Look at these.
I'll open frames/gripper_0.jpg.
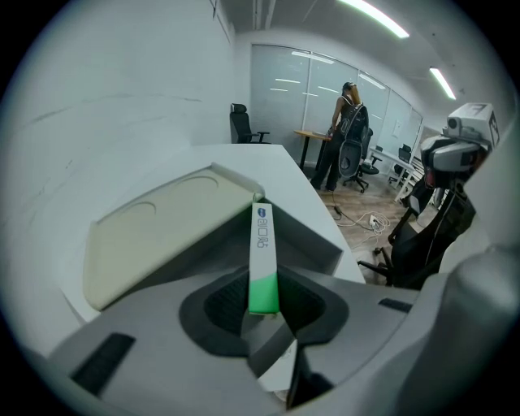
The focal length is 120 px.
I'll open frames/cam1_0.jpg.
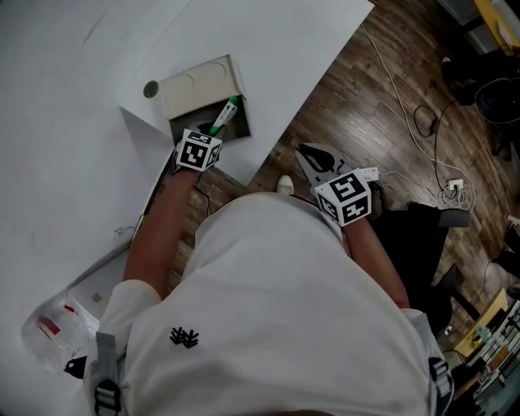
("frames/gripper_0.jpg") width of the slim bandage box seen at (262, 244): 2.2 centimetres.
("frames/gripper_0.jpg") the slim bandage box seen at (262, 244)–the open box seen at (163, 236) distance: 9.7 centimetres.
